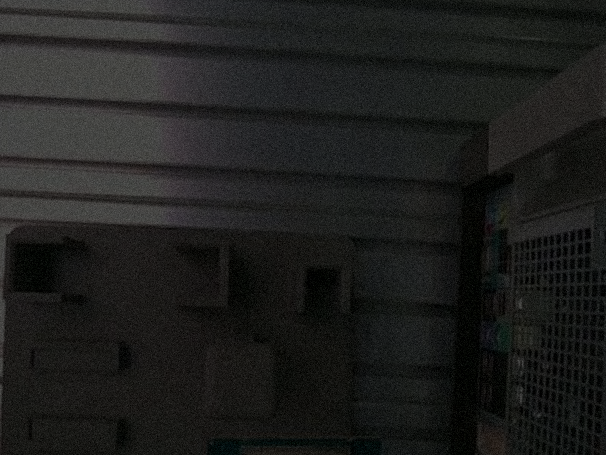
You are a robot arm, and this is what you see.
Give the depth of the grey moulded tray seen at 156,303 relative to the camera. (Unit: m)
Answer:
0.364m
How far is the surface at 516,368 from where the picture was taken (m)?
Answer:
0.320m
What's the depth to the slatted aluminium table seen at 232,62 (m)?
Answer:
0.393m
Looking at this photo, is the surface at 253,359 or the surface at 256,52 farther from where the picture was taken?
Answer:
The surface at 256,52
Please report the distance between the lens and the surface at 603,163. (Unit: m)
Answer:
0.256m
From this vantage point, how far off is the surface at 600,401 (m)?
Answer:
0.246m
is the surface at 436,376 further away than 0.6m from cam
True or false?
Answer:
False
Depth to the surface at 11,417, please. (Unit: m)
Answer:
0.347m
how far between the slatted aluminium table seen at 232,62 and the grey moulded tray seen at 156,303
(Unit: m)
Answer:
0.162m
